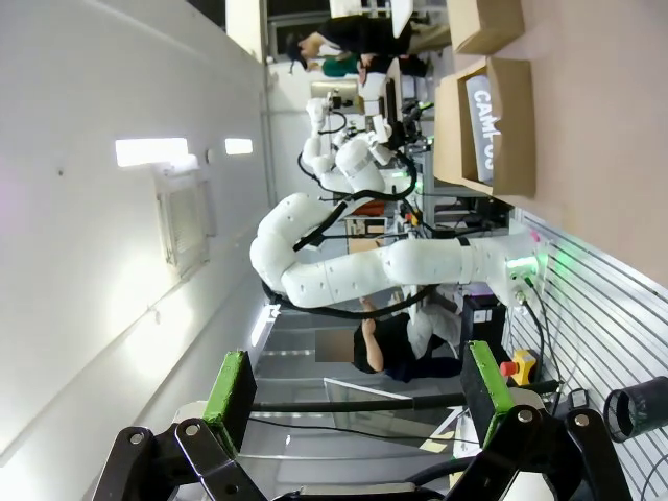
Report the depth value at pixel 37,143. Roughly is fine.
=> roughly 134 cm
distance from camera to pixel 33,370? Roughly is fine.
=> roughly 127 cm
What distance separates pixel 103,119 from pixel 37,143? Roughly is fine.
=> roughly 58 cm
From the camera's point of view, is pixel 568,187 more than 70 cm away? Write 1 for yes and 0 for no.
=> 0
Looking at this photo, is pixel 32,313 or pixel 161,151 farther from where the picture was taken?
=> pixel 161,151
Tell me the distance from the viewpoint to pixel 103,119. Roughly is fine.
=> roughly 185 cm
